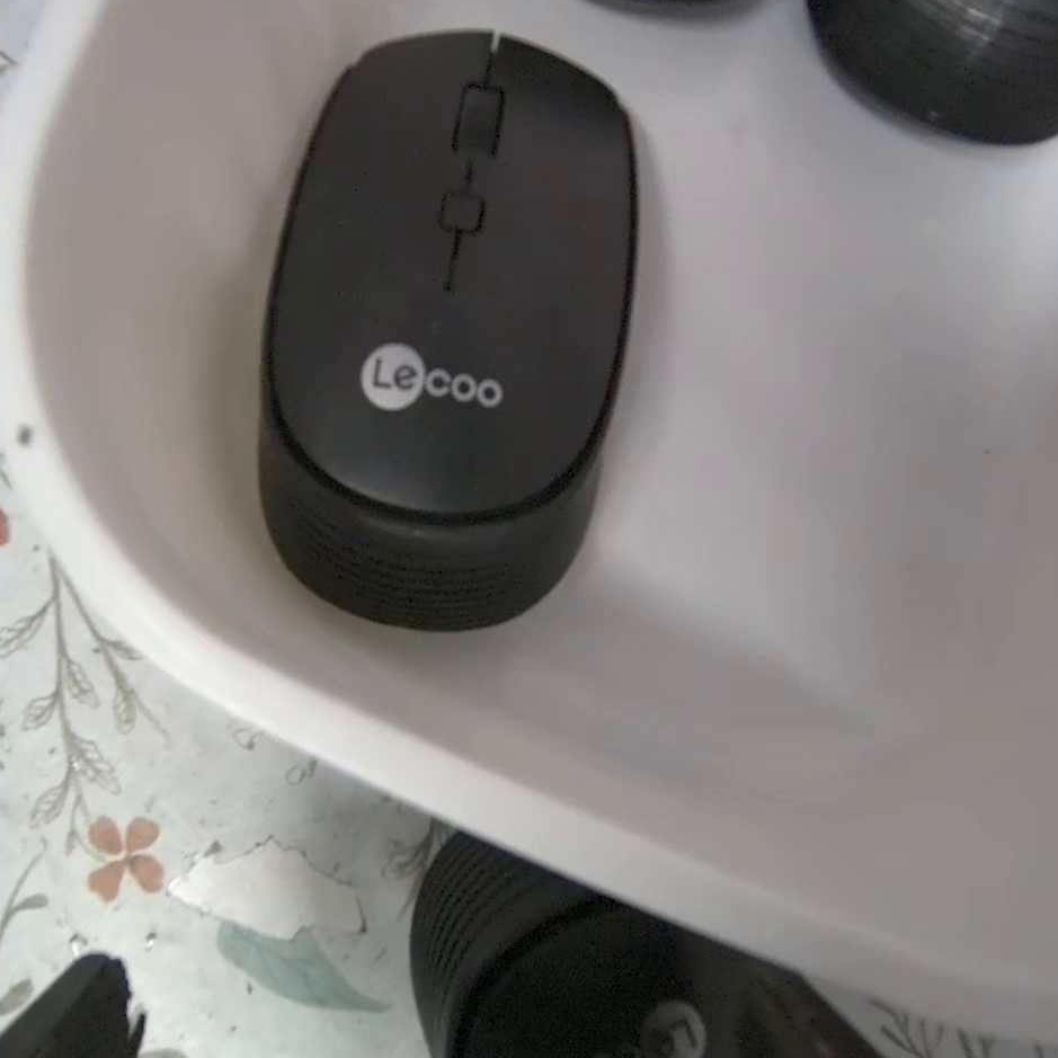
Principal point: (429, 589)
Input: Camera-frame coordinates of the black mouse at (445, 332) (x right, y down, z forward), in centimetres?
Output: (0.2, -3.4, 11.3)
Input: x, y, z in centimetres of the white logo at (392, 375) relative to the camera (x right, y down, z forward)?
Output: (-0.6, -2.8, 11.2)
